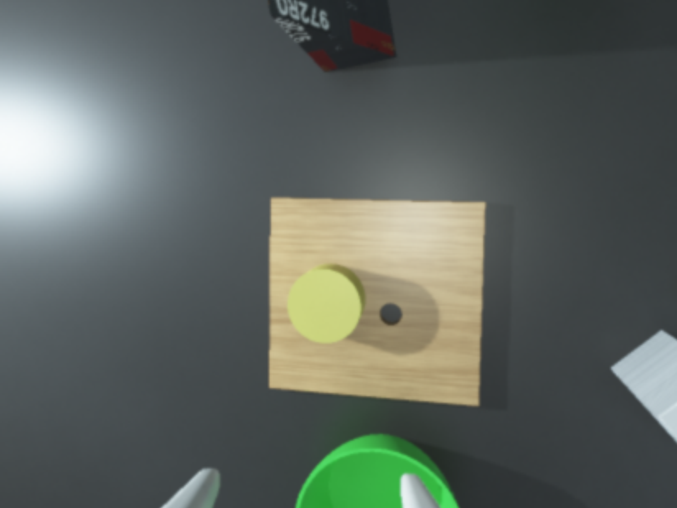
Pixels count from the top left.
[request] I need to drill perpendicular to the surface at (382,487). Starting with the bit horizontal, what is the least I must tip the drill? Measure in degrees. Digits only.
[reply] 90
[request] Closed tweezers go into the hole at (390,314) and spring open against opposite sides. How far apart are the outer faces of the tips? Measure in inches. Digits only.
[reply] 0.6
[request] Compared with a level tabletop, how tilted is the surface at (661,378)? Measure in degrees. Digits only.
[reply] 90
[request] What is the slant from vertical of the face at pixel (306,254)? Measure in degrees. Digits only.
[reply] 90
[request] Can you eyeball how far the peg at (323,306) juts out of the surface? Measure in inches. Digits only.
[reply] 1.0
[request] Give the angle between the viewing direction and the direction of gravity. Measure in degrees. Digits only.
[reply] 13
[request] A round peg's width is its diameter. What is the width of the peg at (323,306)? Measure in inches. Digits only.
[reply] 1.8
